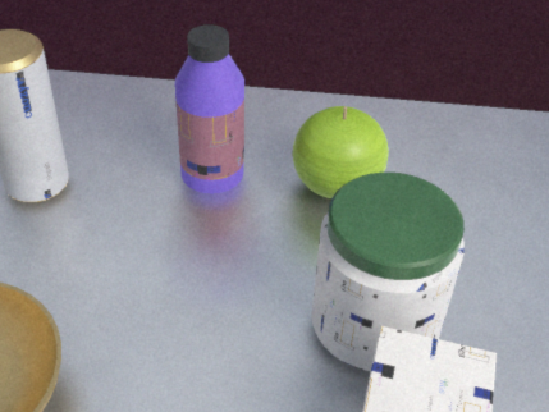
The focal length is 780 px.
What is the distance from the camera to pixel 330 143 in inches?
23.17

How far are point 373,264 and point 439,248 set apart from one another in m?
0.04

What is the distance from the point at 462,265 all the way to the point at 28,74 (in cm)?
34.3

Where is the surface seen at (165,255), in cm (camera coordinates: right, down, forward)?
(-8.2, 3.7, 58.6)

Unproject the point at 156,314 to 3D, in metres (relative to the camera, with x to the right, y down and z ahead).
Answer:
(-0.083, 0.076, 0.547)

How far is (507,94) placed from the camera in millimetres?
1901

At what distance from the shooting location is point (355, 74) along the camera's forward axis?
1942 mm

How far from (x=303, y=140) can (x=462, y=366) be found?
0.743 feet

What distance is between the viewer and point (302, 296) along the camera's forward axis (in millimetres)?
564

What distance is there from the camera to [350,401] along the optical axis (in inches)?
19.87

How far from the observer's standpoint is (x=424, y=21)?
2.12 metres

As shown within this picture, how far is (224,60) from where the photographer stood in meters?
0.57

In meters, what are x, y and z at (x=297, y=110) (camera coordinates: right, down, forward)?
(0.021, -0.087, 0.717)

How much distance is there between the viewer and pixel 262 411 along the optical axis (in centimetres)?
49.7

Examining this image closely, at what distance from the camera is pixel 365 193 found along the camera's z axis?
48.5cm
